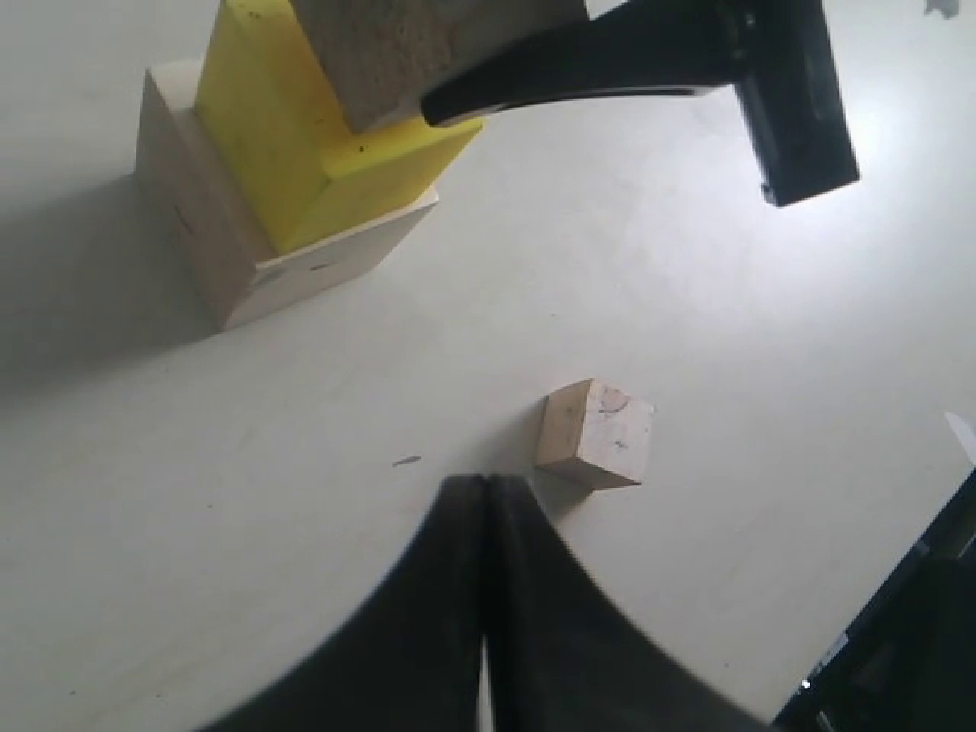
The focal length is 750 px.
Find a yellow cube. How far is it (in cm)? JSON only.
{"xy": [313, 179], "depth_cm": 21.7}
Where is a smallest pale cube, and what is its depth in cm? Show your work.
Pixel: (595, 443)
Opposite edges: (544, 424), (648, 444)
Size in the image = sqrt((648 - 544)**2 + (444 - 424)**2) = 106 px
Real size ~ 5.2 cm
Depth = focal length * real size / size in the image = 750 * 5.2 / 106 = 36.8 cm
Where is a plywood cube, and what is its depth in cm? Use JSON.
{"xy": [246, 281], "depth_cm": 26.8}
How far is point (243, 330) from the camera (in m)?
0.33
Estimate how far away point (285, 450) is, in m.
0.32
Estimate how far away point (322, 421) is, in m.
0.33
